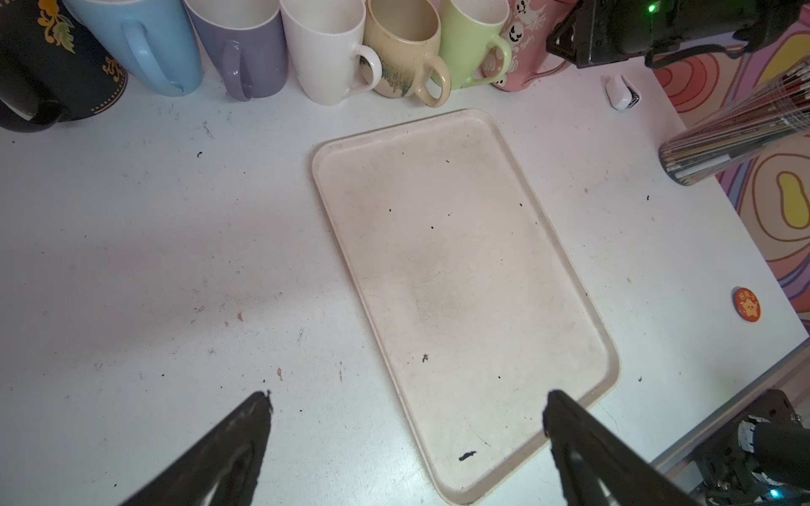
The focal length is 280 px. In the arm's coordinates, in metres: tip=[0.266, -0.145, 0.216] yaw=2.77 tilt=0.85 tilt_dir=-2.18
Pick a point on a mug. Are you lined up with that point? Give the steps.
Mug: at (240, 30)
Spot straight below the gripper: (352, 377)
Offset right in the picture ≈ -0.127 m
Offset up in the picture ≈ 0.283 m
Picture right, in the arm's axes = (cos(yaw), sin(yaw)) = (cos(2.77), sin(2.77)) = (-0.932, 0.363)
Picture up, in the arm's axes = (-sin(yaw), cos(yaw)) = (-0.363, -0.932)
Move = offset right * picture right + offset up * picture up = -0.127 * (-0.932, 0.363) + 0.283 * (-0.363, -0.932) = (0.016, -0.310) m
New position = tip + move = (0.266, -0.145) + (0.016, -0.310) = (0.282, -0.455) m
Length of the move = sqrt(0.016^2 + (-0.310)^2) = 0.310 m
Lined up (within 0.02 m)? 0.310 >= 0.02, so no
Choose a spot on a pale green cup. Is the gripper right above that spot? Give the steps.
Pale green cup: at (479, 25)
Spot straight below the gripper: (352, 377)
Offset right in the picture ≈ 0.114 m
Offset up in the picture ≈ 0.350 m
Picture right, in the arm's axes = (cos(yaw), sin(yaw)) = (cos(2.77), sin(2.77)) = (-0.932, 0.363)
Picture up, in the arm's axes = (-sin(yaw), cos(yaw)) = (-0.363, -0.932)
Move = offset right * picture right + offset up * picture up = 0.114 * (-0.932, 0.363) + 0.350 * (-0.363, -0.932) = (-0.233, -0.285) m
New position = tip + move = (0.266, -0.145) + (-0.233, -0.285) = (0.033, -0.430) m
Length of the move = sqrt((-0.233)^2 + (-0.285)^2) = 0.368 m
Lined up (within 0.02 m)? 0.368 >= 0.02, so no
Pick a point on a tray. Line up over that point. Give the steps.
Tray: at (490, 332)
Spot straight below the gripper: (352, 377)
Offset right in the picture ≈ 0.155 m
Offset up in the picture ≈ 0.041 m
Picture right, in the arm's axes = (cos(yaw), sin(yaw)) = (cos(2.77), sin(2.77)) = (-0.932, 0.363)
Picture up, in the arm's axes = (-sin(yaw), cos(yaw)) = (-0.363, -0.932)
Move = offset right * picture right + offset up * picture up = 0.155 * (-0.932, 0.363) + 0.041 * (-0.363, -0.932) = (-0.159, 0.018) m
New position = tip + move = (0.266, -0.145) + (-0.159, 0.018) = (0.107, -0.127) m
Length of the move = sqrt((-0.159)^2 + 0.018^2) = 0.160 m
Already lined up (within 0.02 m)? 0.160 >= 0.02, so no
